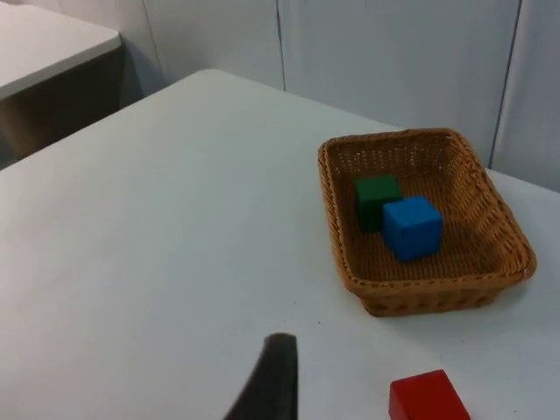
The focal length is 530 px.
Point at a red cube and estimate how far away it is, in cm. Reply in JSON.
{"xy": [427, 397], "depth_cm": 44.4}
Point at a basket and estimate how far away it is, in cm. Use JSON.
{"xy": [411, 292], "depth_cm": 51.6}
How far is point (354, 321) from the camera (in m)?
0.574
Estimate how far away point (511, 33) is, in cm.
66.2
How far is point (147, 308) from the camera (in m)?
0.616
